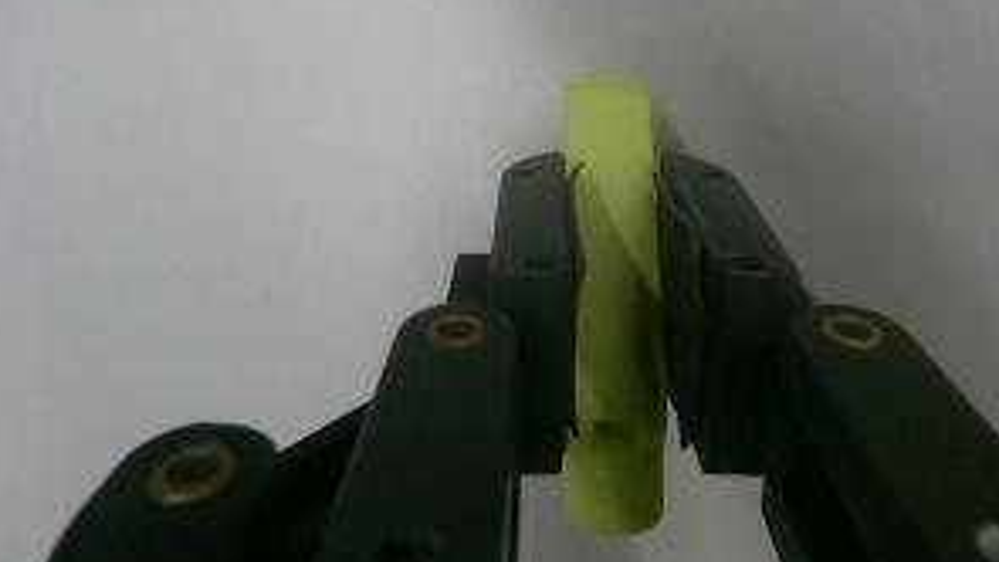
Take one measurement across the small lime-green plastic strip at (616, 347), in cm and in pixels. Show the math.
Actual size ≈ 5.9 cm
Endpoints: (616, 79), (616, 533)
Size in the image = 533 - 79 = 454 px
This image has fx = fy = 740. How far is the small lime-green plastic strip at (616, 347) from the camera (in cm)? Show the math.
Distance = focal length × actual size / size in the image = 740 × 5.9 / 454 = 9.6 cm
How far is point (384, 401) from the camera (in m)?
0.06
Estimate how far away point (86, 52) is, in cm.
14.6
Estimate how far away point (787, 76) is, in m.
0.14
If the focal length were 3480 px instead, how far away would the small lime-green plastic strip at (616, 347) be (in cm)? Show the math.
Distance = focal length × actual size / size in the image = 3480 × 5.9 / 454 = 45.2 cm
